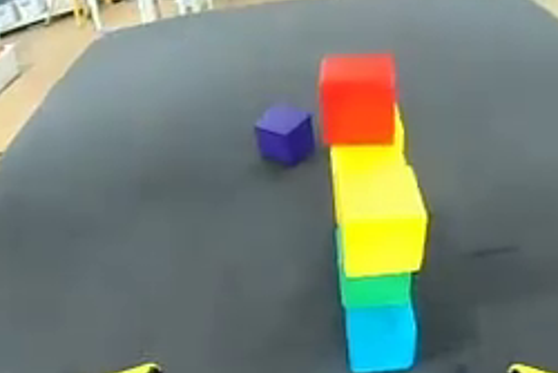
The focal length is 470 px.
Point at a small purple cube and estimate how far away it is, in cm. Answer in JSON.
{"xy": [284, 128], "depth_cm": 32.8}
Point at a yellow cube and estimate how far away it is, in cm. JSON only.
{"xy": [378, 199], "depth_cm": 17.3}
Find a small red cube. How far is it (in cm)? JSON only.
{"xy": [360, 83], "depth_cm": 18.2}
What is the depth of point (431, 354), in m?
0.22
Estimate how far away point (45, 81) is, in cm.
244.3
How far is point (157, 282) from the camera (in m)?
0.26
